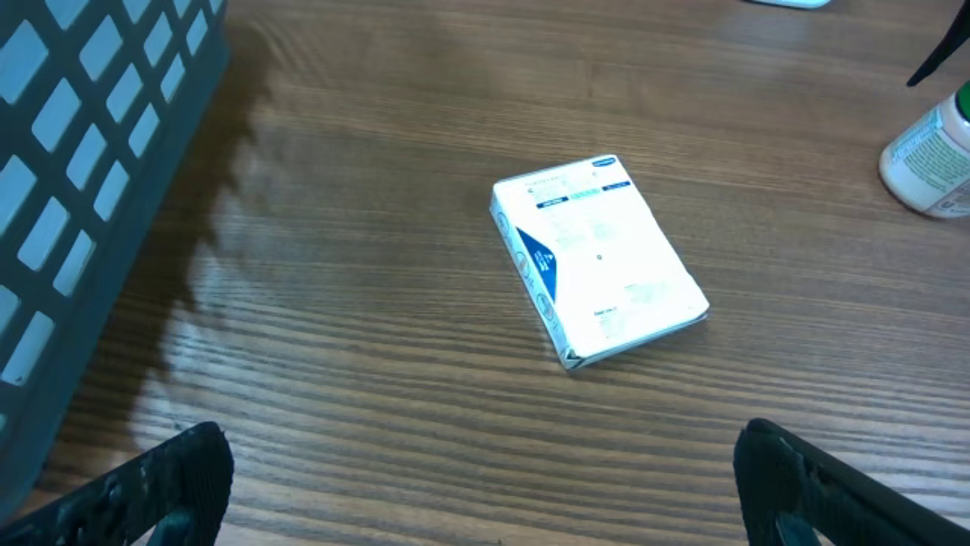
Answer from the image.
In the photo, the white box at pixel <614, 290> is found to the right of the gripper.
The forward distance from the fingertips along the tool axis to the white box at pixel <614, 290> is 15.0 centimetres.
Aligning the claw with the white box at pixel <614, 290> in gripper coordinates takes 6.5 centimetres to the right and 4.5 centimetres down.
